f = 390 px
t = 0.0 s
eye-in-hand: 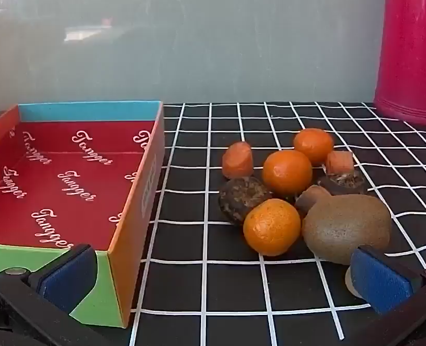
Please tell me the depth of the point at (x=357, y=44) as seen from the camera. 559 millimetres
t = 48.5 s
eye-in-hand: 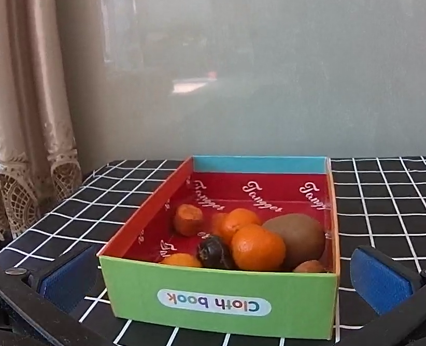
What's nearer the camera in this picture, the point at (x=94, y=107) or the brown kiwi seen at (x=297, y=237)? the brown kiwi seen at (x=297, y=237)
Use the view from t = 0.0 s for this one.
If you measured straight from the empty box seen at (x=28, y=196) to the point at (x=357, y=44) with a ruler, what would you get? 511 millimetres
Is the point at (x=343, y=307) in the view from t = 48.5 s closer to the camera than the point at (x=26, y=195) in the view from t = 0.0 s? yes
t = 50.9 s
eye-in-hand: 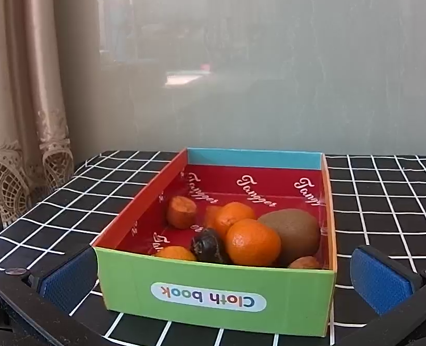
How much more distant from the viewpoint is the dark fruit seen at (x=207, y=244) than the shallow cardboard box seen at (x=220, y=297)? 45 millimetres
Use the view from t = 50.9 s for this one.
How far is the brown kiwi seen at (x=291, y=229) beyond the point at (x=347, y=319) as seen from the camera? 53 millimetres
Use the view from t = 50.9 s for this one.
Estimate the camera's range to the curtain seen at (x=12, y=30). 589 millimetres
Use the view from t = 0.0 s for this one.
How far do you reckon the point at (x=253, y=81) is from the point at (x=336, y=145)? 212 millimetres
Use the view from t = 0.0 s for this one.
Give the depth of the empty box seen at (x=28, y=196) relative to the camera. 326 millimetres
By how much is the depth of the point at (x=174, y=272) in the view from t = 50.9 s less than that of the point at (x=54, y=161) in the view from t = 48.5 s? 441 millimetres
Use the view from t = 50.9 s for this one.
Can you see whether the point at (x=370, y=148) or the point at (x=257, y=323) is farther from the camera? the point at (x=370, y=148)
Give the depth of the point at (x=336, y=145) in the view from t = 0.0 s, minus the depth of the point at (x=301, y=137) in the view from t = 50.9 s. -222 millimetres
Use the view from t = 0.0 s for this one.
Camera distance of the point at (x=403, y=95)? 490 millimetres
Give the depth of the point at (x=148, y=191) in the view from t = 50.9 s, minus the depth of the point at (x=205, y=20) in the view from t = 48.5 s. -262 millimetres
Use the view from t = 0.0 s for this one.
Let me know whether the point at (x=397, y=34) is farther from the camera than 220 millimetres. yes
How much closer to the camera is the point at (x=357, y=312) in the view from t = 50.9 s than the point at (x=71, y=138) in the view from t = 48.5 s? 431 millimetres
